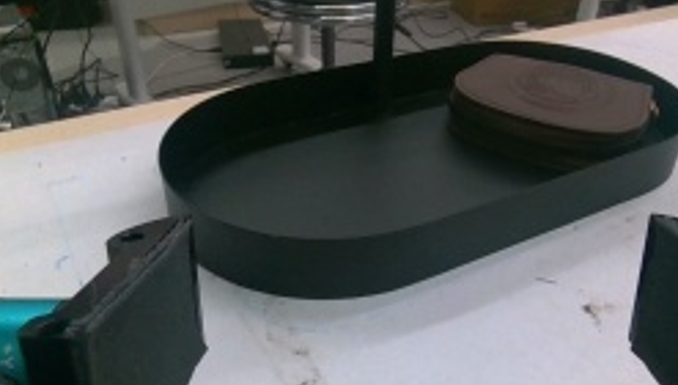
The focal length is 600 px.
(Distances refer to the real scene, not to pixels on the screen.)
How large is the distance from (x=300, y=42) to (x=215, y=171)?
6.525ft

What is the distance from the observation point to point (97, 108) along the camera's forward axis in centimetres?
182.7

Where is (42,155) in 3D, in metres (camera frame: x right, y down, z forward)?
(-0.162, -0.020, 0.336)

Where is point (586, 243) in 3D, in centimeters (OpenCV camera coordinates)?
(11.3, 2.3, 26.6)

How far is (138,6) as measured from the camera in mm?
1709

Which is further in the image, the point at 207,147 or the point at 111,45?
the point at 111,45

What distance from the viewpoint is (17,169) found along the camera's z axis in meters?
0.32

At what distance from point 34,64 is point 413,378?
150.3cm

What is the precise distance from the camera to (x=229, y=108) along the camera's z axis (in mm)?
324

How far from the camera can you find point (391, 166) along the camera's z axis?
0.32m

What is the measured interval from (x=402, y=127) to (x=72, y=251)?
7.58 inches

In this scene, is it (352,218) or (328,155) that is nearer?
(352,218)

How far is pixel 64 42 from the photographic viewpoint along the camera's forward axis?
2.35 meters

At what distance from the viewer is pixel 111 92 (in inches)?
74.09

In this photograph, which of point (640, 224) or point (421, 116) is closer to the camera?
point (640, 224)

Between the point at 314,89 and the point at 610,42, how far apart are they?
0.980ft

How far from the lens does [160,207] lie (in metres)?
0.29

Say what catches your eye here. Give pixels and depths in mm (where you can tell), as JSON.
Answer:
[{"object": "brown round leather pouch", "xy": [553, 103], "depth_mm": 327}, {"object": "thin black rod", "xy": [382, 9], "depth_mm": 342}, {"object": "black oval tray", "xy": [333, 237]}]
